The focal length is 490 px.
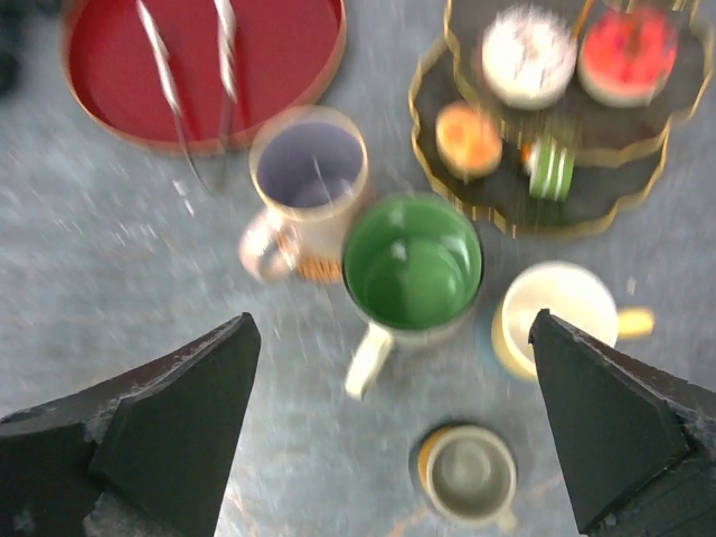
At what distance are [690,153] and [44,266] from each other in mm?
655

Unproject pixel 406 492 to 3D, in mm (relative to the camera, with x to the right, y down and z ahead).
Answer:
(42, 188, 401)

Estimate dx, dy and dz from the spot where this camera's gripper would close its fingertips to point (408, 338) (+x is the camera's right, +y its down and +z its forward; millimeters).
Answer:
(35, 46, 288)

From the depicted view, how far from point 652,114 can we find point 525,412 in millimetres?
259

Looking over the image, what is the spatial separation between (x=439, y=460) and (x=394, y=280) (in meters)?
0.16

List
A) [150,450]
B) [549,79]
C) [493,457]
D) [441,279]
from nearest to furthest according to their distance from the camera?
1. [150,450]
2. [549,79]
3. [493,457]
4. [441,279]

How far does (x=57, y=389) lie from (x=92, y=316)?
0.230 ft

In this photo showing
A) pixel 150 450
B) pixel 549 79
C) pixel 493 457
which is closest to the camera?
pixel 150 450

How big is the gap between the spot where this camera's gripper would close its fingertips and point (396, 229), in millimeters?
226

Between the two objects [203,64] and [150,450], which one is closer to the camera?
[150,450]

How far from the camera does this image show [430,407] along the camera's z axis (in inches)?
16.49

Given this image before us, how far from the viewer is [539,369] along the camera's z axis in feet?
0.46

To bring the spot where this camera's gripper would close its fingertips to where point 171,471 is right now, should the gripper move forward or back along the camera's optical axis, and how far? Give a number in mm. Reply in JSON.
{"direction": "back", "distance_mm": 52}

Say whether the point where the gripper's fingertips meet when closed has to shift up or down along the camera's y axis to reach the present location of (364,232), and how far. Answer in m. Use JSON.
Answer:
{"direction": "up", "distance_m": 0.044}

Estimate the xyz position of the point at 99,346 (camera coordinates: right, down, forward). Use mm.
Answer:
(-236, 72, 465)

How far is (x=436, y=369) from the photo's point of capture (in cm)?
42.8

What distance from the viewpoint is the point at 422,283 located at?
43.0cm

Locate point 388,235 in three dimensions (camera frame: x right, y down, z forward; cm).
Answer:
(2.5, -2.6, 37.5)

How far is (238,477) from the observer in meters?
0.42

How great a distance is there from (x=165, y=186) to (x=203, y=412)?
17.45 inches

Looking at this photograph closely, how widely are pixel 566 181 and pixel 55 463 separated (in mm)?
444

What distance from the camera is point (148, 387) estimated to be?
93 mm

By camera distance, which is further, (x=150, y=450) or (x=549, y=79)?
(x=549, y=79)

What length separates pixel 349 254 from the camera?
1.131ft

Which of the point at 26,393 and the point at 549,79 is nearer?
the point at 549,79

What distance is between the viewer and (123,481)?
0.08 m

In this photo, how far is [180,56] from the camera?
55.1 centimetres
